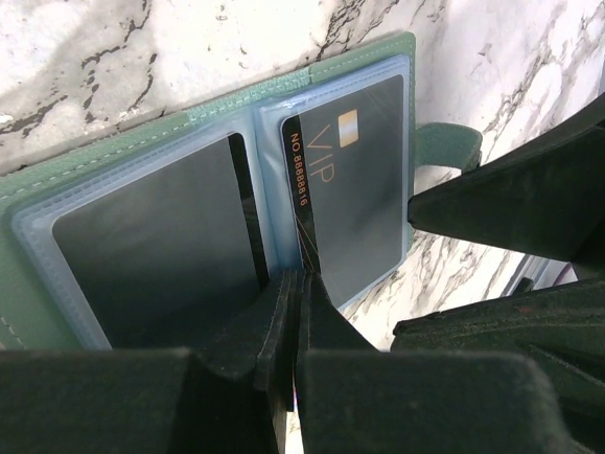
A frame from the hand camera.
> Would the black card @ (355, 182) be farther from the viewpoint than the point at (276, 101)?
Yes.
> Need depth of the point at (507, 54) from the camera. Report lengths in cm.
It's about 23.6 centimetres away.
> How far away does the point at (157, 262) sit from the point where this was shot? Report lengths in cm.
Around 10.7 centimetres.
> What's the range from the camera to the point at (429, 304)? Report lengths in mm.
Around 270 millimetres.
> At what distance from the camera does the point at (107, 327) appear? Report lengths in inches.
About 4.0 inches.
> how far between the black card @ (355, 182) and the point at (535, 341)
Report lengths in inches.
It's about 3.0 inches.
